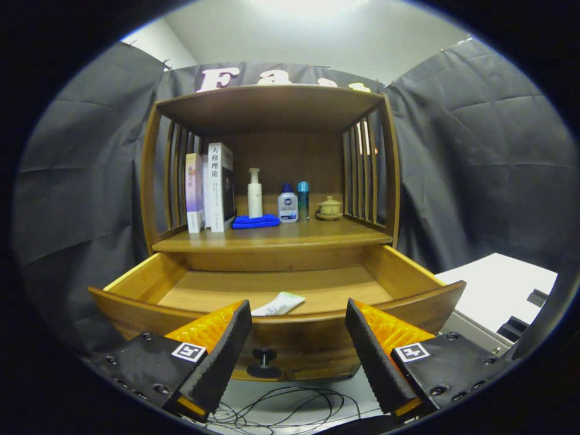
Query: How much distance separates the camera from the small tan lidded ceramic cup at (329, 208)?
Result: Seen from the camera, the small tan lidded ceramic cup at (329, 208) lies at a depth of 62.4 cm.
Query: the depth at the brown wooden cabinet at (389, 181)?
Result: The range from the camera to the brown wooden cabinet at (389, 181) is 38.3 cm.
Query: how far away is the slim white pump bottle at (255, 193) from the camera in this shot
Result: Relative to the camera, the slim white pump bottle at (255, 193) sits at a depth of 58.2 cm.
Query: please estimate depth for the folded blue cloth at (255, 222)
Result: From the viewpoint of this photo, the folded blue cloth at (255, 222) is 53.7 cm away.
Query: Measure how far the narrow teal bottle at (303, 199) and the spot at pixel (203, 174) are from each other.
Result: The 3D distance between the narrow teal bottle at (303, 199) and the spot at pixel (203, 174) comes to 31.2 cm.
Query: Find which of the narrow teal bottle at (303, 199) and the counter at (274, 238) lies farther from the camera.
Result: In this photo, of the narrow teal bottle at (303, 199) and the counter at (274, 238), the more distant one is the narrow teal bottle.
